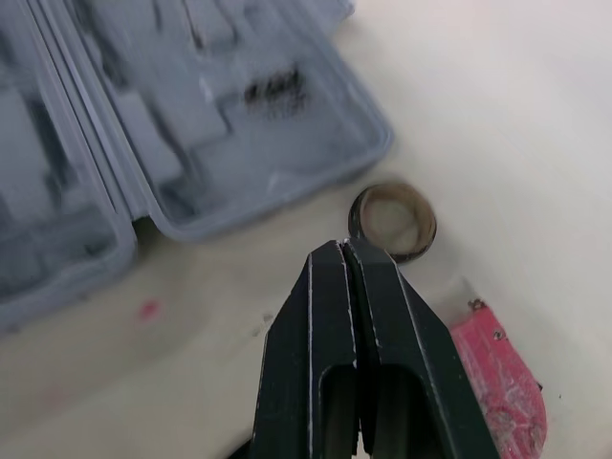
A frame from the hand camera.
Q1. The point at (332, 66) further away than the point at (518, 379)? Return a boolean.
A1. True

Q2. How far does the point at (407, 327) lie from the point of view of this shot in inches?
A2. 2.4 inches

Q3. please estimate depth for the point at (407, 194)
Measure in inches.
A3. 7.9 inches

Q4. Determine the distance from the point at (407, 194) to the point at (282, 123). Measure in inches.
A4. 3.0 inches

Q5. Judge whether the point at (282, 123) lies more than 10 inches away from the camera. Return a boolean.
A5. False

Q6. What depth does the camera see the point at (273, 190) at in inches?
A6. 7.0 inches

